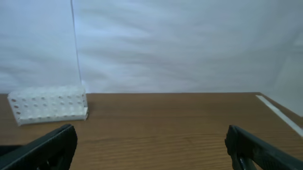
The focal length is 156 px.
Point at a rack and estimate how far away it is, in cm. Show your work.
Location: (48, 104)
Endpoints: (46, 87), (49, 121)
Span in the image = √((49 − 46)² + (121 − 87)²) = 34 px
Actual span ≈ 9.7 cm
Depth = focal length × actual span / span in the image = 156 × 9.7 / 34 = 44.5 cm
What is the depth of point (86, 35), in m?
0.542
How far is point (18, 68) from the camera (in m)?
0.565
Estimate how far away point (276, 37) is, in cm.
60.3
